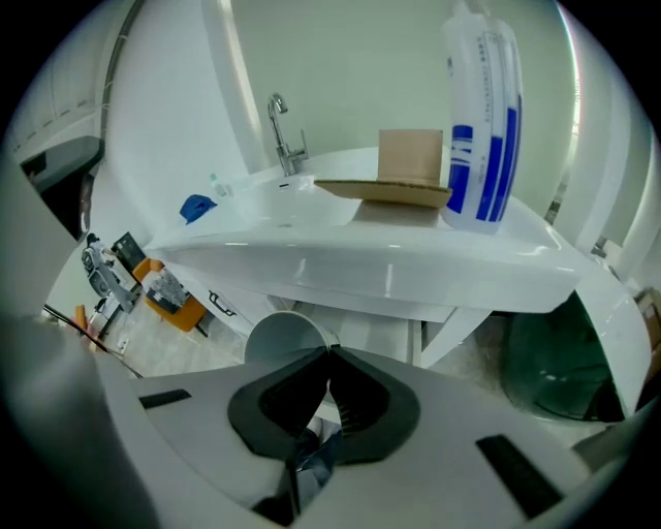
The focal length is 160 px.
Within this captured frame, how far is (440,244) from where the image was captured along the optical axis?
0.080 metres

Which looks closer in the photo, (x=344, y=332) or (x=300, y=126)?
(x=344, y=332)

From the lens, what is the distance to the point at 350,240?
95 millimetres

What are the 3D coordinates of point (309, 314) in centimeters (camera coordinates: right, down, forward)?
(-5.4, 10.9, 37.0)

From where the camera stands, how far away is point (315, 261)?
0.112 meters

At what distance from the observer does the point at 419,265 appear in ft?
0.270

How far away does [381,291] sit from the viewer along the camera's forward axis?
110 mm

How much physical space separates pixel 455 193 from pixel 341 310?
0.323m

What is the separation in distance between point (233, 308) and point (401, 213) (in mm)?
530

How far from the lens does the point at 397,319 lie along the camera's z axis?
0.327m

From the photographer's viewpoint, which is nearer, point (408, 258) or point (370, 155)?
point (408, 258)

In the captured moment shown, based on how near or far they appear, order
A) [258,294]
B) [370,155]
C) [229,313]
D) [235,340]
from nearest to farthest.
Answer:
1. [258,294]
2. [370,155]
3. [229,313]
4. [235,340]

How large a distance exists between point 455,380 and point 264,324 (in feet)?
0.444

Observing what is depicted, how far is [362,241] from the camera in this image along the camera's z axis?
0.093 m

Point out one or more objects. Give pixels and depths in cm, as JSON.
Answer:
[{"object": "white sink counter", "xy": [392, 274], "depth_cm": 9.5}, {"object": "white cup", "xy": [287, 340], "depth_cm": 13.1}]

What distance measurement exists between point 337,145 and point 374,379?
2.538 feet

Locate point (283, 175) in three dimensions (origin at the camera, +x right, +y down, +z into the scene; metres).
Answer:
(-0.182, -0.360, 0.524)

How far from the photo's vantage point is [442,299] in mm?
93
